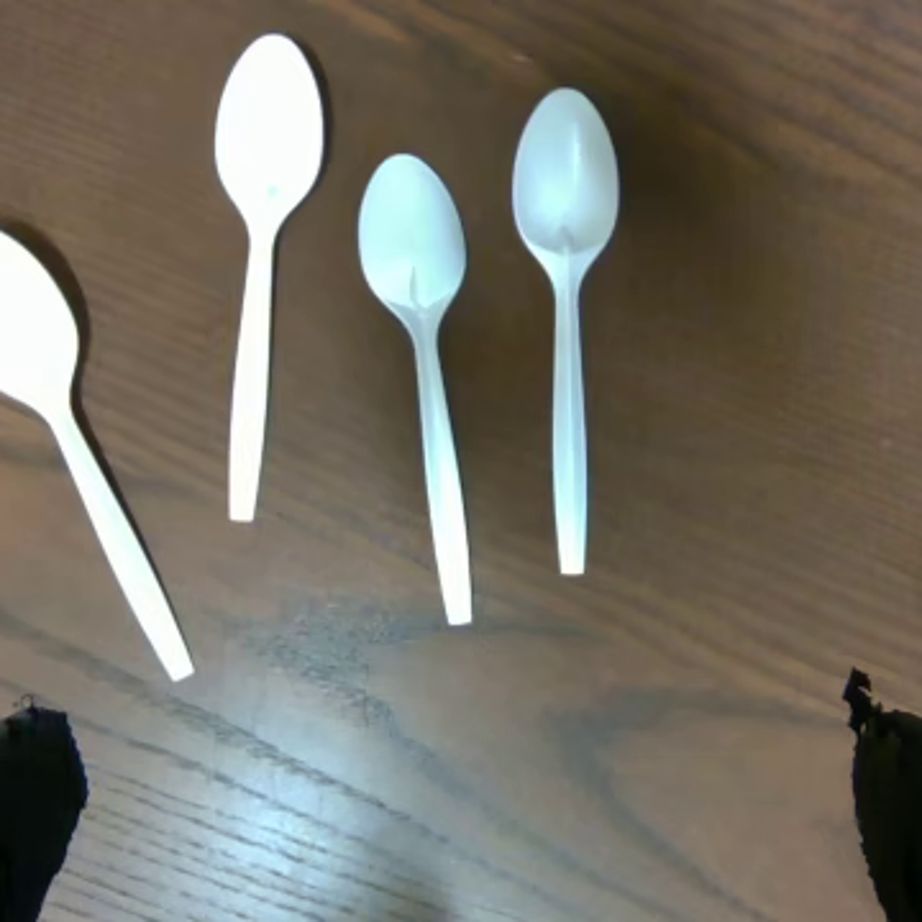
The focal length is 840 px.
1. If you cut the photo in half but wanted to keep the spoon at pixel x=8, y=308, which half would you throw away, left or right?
Right.
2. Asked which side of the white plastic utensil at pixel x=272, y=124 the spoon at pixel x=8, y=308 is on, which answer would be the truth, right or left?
Left.
